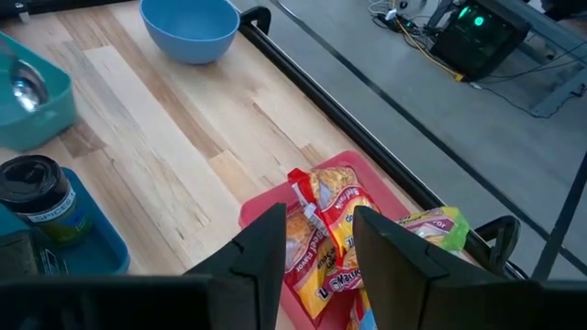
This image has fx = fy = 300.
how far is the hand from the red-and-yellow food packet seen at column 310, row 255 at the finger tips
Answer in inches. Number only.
8.8
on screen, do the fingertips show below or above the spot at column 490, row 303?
above
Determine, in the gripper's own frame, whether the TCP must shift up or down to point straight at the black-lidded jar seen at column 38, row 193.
down
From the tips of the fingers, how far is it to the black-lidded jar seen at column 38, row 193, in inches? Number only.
9.6
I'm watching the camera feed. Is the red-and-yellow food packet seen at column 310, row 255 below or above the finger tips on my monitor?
below
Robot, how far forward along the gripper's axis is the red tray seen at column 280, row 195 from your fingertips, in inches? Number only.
8.3
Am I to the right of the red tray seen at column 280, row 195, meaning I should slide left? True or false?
true
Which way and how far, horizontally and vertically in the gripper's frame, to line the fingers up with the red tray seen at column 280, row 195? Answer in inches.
left 1.0 and down 3.8
